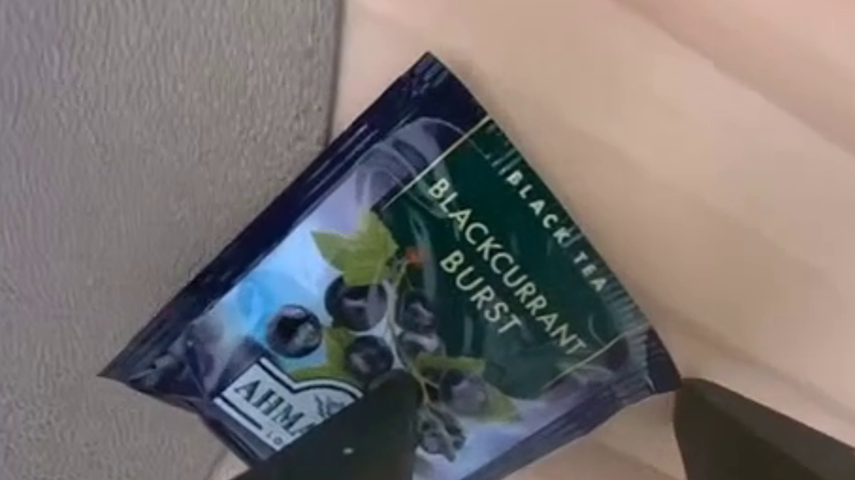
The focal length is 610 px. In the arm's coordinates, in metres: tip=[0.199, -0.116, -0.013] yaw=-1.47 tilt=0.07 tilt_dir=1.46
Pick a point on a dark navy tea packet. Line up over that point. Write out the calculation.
Dark navy tea packet: pixel (409, 294)
Where the gripper would land: (556, 401)
Gap right in the image ≈ -0.024 m
Gap up in the image ≈ 0.021 m
Image right, in the arm's axes = (cos(yaw), sin(yaw)) = (cos(-1.47), sin(-1.47)) = (0.101, -0.995)
Image up, in the arm's axes = (-sin(yaw), cos(yaw)) = (0.995, 0.101)
Move = gap right * image right + gap up * image up = -0.024 * (0.101, -0.995) + 0.021 * (0.995, 0.101) = (0.018, 0.026) m
Target = tip + move = (0.199, -0.116) + (0.018, 0.026) = (0.217, -0.090) m
Length of the move = sqrt(0.018^2 + 0.026^2) = 0.032 m
Lined up to begin with (within 0.02 m)? 0.032 >= 0.02, so no
